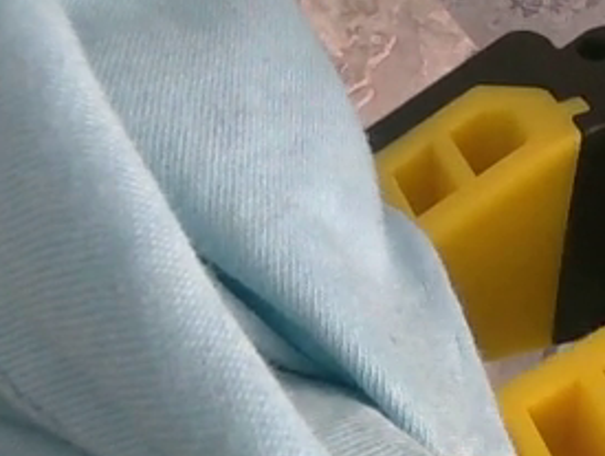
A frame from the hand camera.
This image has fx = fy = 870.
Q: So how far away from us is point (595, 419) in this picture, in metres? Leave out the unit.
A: 0.100
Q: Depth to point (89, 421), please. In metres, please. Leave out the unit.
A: 0.066
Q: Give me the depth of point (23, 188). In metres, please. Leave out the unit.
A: 0.067
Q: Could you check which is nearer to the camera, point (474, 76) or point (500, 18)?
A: point (474, 76)
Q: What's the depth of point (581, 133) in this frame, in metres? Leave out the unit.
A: 0.124
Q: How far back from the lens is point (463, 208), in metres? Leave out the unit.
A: 0.126
